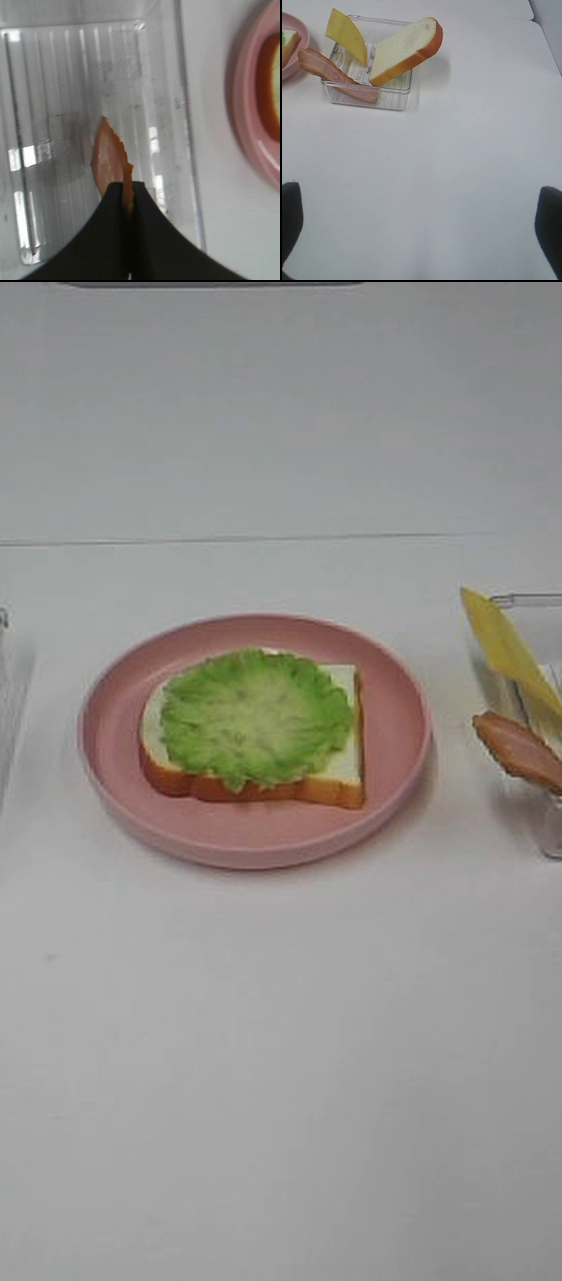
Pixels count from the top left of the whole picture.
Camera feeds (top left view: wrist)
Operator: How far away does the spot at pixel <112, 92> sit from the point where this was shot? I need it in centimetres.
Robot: 20.6
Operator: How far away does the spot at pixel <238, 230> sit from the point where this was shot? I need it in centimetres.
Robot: 22.3
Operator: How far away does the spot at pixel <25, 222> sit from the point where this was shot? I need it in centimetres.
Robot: 19.8
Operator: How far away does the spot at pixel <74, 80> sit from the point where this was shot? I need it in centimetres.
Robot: 20.1
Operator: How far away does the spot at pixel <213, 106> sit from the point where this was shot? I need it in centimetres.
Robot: 22.0
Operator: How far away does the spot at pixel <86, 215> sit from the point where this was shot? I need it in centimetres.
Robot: 20.8
